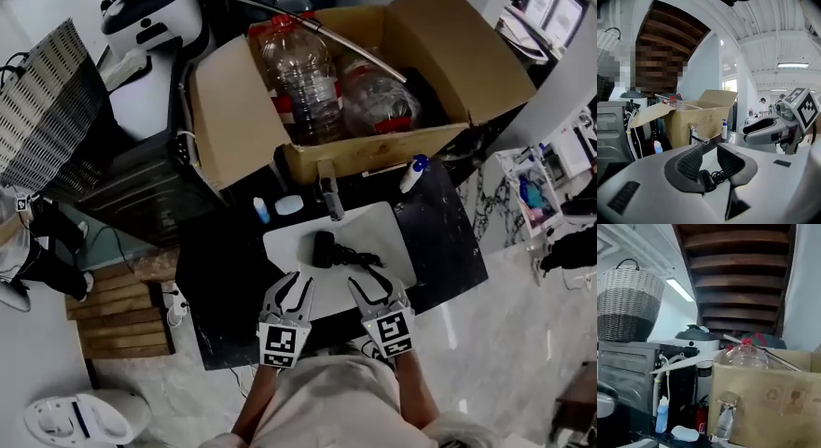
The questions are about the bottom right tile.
> Find the depth of the spot at (794, 291). Measure in m. Answer in JSON.
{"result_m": 1.71}
> Let me know the depth of the spot at (729, 327). Measure in m. Answer in JSON.
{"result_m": 2.47}
> What distance is the spot at (675, 319) from the camera at, in m? Answer in JSON.
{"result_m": 3.48}
> Is the spot at (666, 416) set back farther from the camera than the spot at (789, 365)? Answer in JSON.
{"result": false}
> Is the spot at (734, 302) or the spot at (731, 383) the nearer one? Answer in JSON.
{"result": "spot at (731, 383)"}
